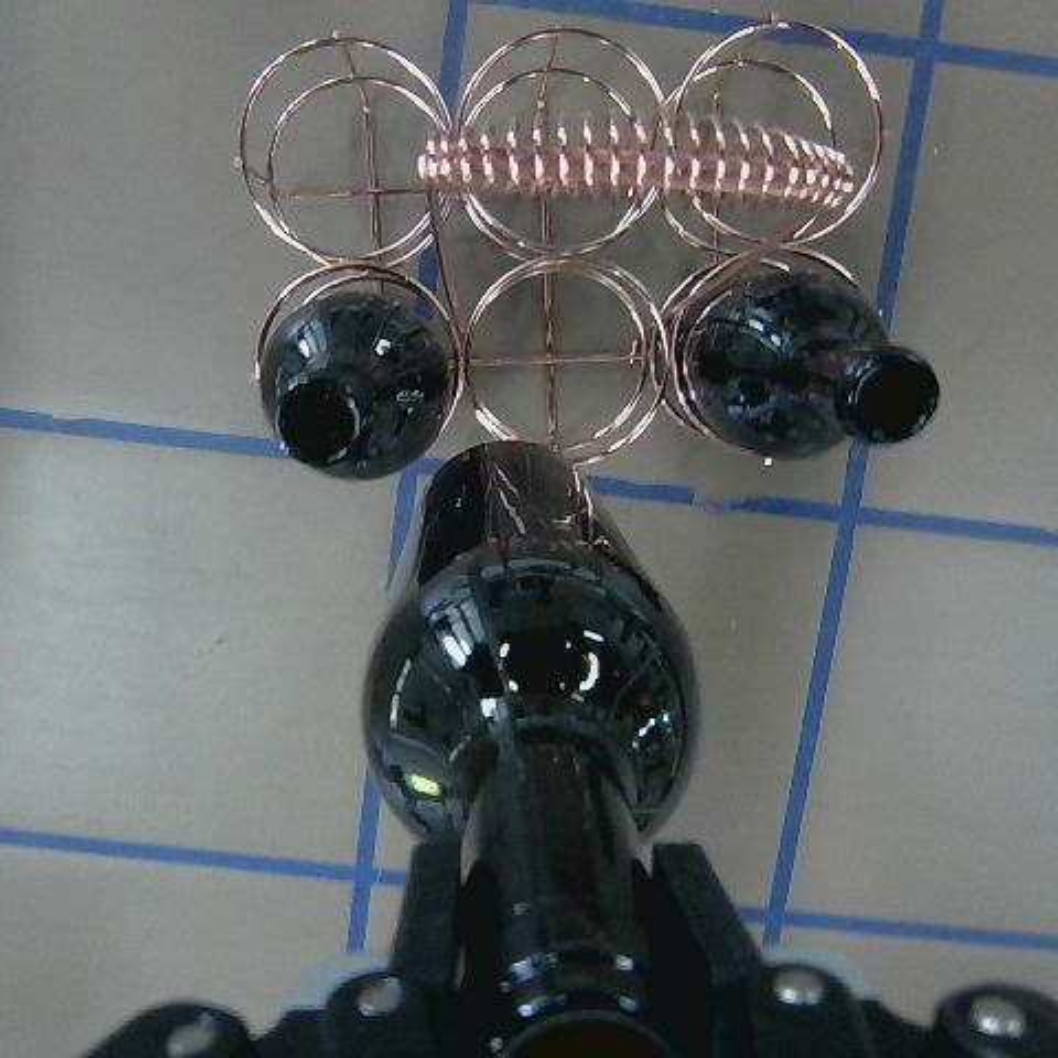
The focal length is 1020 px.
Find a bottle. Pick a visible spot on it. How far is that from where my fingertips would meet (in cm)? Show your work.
Where the fingertips would meet: at (558, 905), depth ≈ 16.0 cm
Bottle: at (792, 364), depth ≈ 34.7 cm
Ahead = object depth − fingertip depth = 34.7 − 16.0 = 18.7 cm
Right of the fingertips ≈ 9.3 cm
Down from the fingertips ≈ -11.4 cm
Distance = √(ahead² + right² + down²) = √(18.7² + 9.3² + (-11.4)²) = 23.8 cm
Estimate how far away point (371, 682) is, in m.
0.214
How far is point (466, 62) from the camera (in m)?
0.504
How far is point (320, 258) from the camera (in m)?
0.505
